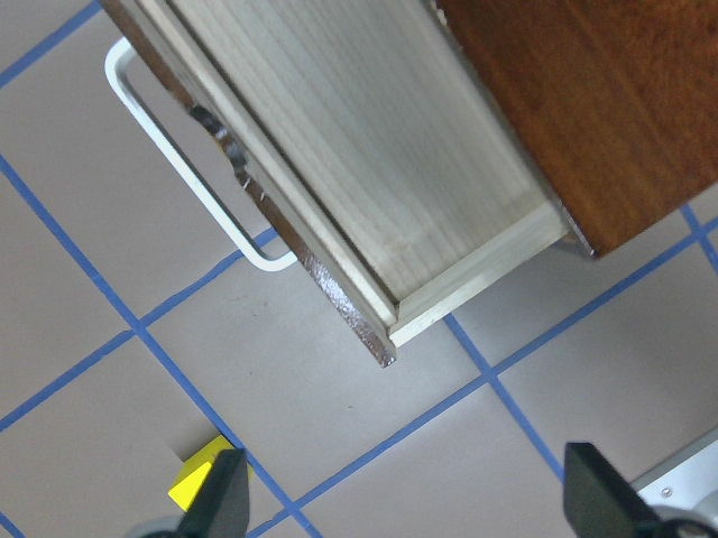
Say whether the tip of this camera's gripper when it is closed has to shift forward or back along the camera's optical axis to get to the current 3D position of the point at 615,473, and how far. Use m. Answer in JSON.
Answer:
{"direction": "back", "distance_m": 0.036}

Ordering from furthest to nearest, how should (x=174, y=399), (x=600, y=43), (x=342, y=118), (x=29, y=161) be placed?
(x=174, y=399), (x=29, y=161), (x=342, y=118), (x=600, y=43)

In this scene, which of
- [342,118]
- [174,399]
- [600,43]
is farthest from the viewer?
[174,399]

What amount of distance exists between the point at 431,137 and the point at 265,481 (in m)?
0.371

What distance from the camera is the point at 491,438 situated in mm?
519

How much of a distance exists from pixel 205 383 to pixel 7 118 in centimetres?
28.7

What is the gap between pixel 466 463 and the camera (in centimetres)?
52.3

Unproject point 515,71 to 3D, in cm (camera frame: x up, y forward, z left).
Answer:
(9.6, 25.3, -7.4)

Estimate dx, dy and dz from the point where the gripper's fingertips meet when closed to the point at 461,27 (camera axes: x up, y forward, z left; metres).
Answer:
(0.175, 0.090, -0.035)

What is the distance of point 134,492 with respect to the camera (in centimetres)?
50.8

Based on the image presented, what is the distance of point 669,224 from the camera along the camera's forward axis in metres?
0.488

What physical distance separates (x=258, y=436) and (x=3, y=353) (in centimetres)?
24.5

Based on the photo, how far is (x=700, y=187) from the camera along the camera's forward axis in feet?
0.867

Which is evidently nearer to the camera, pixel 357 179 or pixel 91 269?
pixel 357 179

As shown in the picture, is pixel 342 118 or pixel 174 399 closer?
pixel 342 118

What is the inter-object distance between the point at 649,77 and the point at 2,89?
1.578 feet

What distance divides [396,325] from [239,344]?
202 mm

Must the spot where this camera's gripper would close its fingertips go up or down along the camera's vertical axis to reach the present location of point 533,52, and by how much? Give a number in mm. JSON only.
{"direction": "up", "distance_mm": 163}

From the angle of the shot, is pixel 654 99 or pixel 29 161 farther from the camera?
pixel 29 161

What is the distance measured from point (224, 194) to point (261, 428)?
227mm

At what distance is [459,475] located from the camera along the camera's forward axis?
525mm

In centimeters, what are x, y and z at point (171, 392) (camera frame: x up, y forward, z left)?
(-11.8, 49.0, 18.2)

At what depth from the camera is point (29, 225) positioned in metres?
0.454

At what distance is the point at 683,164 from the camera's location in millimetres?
262

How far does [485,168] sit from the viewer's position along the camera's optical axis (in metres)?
0.348

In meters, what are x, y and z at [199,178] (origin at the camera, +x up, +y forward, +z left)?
(0.078, 0.454, 0.144)

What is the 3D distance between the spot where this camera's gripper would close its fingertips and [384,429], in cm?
36.5
